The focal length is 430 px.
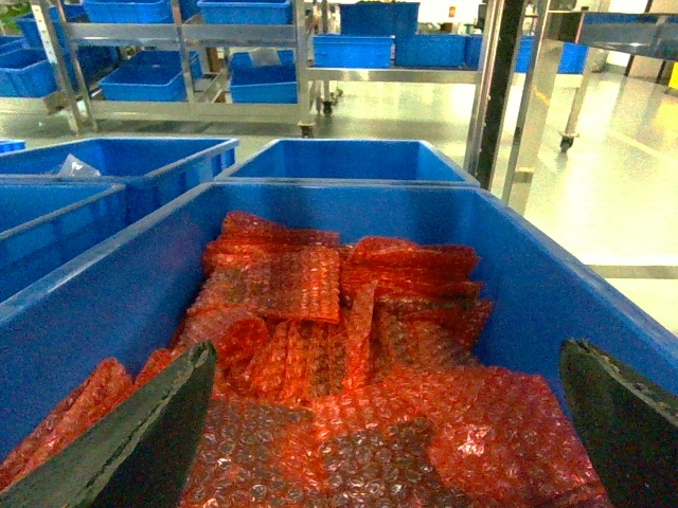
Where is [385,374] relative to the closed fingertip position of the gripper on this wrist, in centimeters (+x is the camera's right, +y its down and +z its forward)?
(1.8, 6.0, 21.1)

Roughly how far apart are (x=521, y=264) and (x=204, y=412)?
1.095 ft

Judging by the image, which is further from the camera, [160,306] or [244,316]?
[160,306]

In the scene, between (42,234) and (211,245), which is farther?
(211,245)

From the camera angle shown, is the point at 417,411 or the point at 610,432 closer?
the point at 610,432

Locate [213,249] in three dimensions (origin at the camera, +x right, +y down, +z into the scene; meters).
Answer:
(-0.150, -0.014, 0.476)

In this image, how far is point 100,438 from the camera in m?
0.068

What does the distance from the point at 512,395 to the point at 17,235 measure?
412 millimetres

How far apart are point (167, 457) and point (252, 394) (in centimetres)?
21.2

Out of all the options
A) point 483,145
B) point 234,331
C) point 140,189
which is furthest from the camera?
point 483,145

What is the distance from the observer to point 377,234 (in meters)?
0.555

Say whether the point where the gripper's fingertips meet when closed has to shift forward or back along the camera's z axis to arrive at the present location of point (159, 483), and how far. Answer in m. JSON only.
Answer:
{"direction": "back", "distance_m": 0.024}

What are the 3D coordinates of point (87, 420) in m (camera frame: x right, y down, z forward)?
(-0.150, 0.092, 0.243)

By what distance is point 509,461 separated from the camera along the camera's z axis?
0.721 feet

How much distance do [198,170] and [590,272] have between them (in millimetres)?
660

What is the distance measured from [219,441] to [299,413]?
0.053 metres

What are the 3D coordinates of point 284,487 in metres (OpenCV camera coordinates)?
(-0.032, 0.115, 0.215)

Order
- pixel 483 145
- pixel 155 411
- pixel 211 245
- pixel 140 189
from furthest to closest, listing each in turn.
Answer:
pixel 483 145 > pixel 140 189 > pixel 211 245 > pixel 155 411

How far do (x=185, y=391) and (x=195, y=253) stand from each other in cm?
39.5

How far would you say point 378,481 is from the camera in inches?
8.57

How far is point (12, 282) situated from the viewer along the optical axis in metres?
0.360

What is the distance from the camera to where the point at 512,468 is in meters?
0.217

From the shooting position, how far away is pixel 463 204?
53.7cm

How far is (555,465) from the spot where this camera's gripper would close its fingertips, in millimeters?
174

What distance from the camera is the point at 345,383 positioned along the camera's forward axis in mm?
304

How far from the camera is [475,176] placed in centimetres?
81.6

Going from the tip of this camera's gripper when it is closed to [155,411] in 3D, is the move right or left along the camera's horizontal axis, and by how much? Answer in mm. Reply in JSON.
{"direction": "left", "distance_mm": 43}
